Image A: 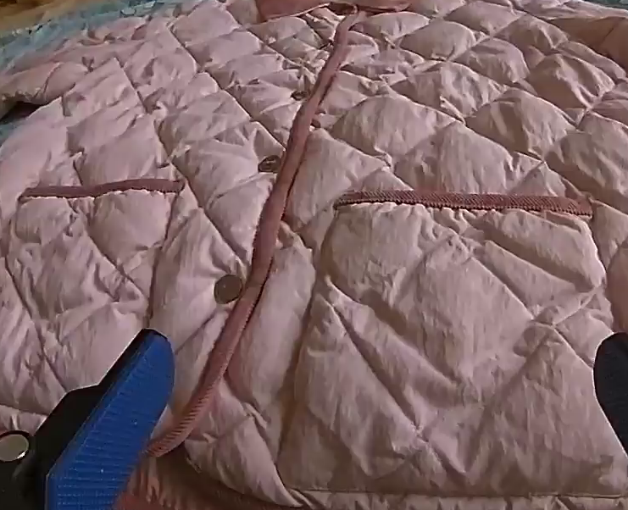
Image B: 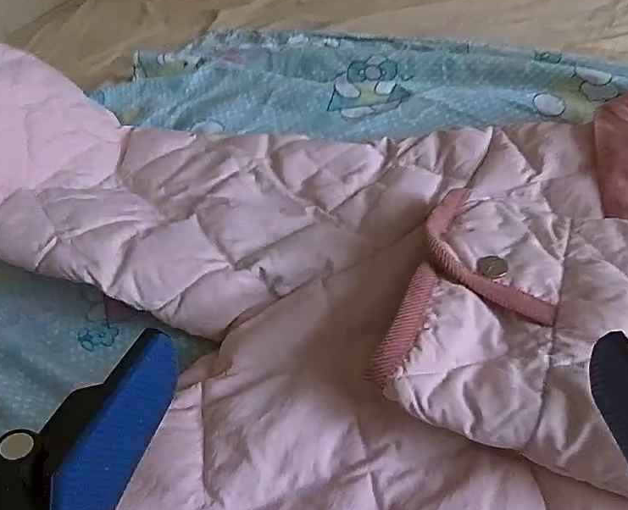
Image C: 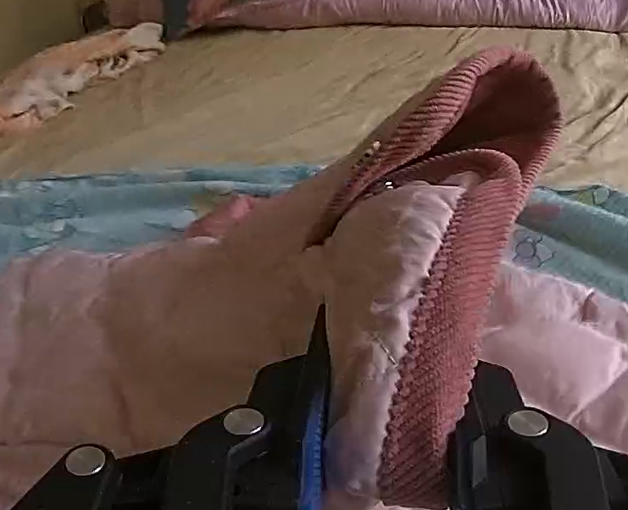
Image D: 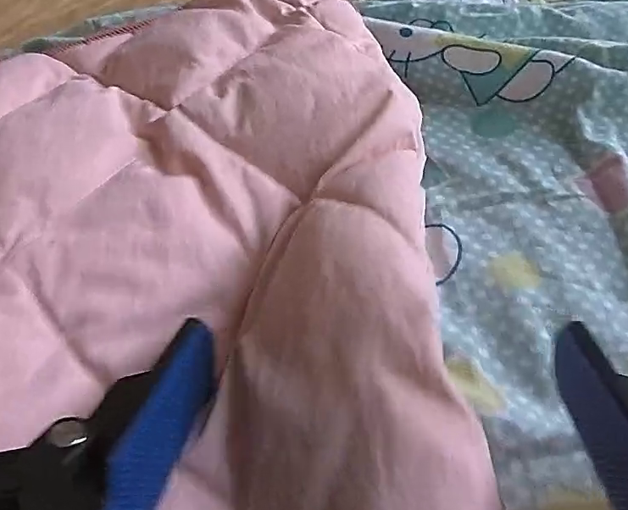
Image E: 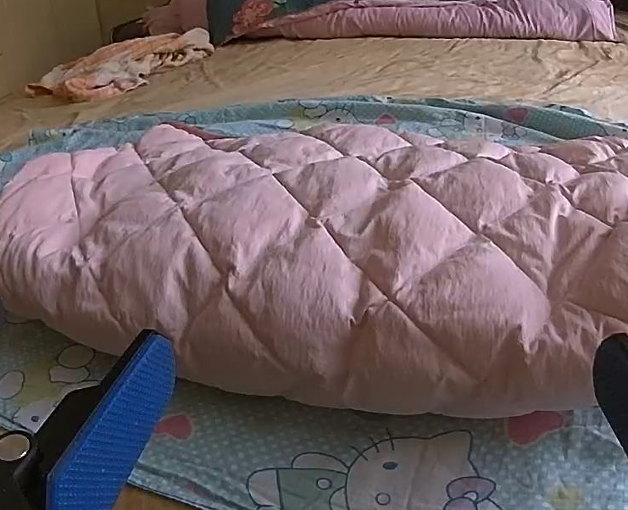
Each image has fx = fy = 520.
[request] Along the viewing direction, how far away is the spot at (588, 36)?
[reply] About 45.4 inches
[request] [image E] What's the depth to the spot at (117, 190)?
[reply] About 15.4 inches
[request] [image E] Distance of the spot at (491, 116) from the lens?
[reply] About 26.9 inches
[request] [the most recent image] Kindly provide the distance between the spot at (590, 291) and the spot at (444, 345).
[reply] About 3.2 inches
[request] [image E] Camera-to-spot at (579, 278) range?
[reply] About 9.9 inches
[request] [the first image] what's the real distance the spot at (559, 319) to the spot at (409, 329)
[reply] About 2.7 inches
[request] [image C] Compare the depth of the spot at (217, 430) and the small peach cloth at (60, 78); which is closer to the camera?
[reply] The spot at (217, 430)
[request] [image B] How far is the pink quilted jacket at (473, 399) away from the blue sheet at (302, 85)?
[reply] About 14.3 inches
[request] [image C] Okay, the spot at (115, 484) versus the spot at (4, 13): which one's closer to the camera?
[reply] The spot at (115, 484)
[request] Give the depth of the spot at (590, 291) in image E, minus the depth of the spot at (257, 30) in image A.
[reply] -10.2 inches
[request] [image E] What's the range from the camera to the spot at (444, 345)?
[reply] About 9.7 inches
